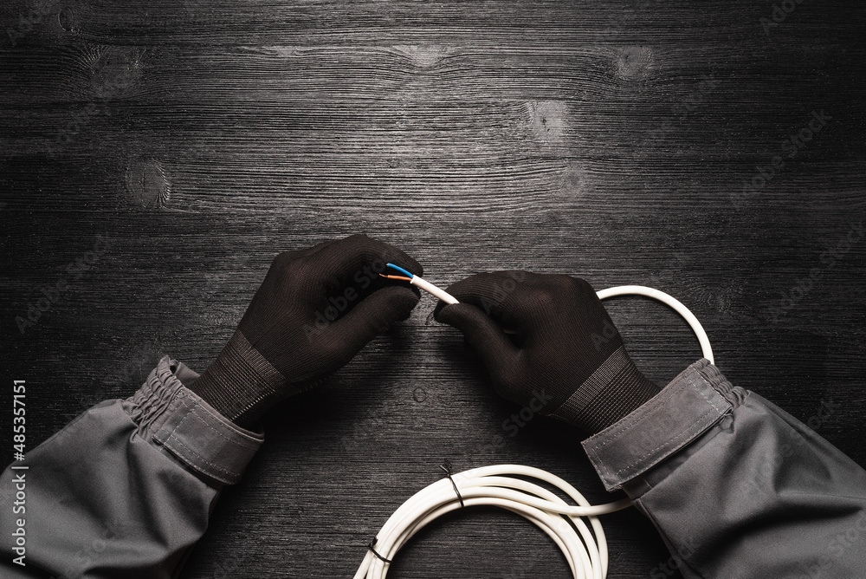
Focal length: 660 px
The distance between the camera and the black knit glove at (306, 323) comes out to 49.5 centimetres.
The straight-line distance between the glove cuff ribbing at (607, 394) and the elastic sleeve cuff at (662, 425) is 4.3 centimetres.
The photo places the spot at (496, 159) at a depth of 55.2 centimetres.
The camera sees the spot at (759, 11) at a depth of 56.2 centimetres.
